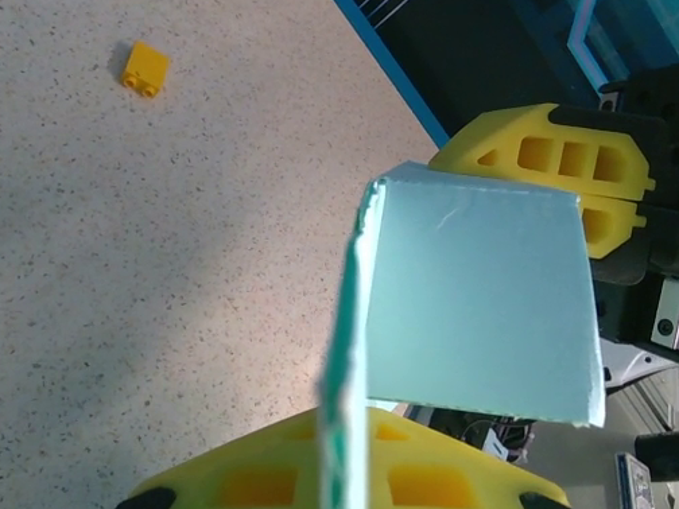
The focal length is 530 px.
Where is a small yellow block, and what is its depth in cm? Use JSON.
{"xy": [144, 72], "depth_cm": 44.0}
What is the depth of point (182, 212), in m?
0.433
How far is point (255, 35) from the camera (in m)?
0.579
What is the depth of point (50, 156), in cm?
37.6
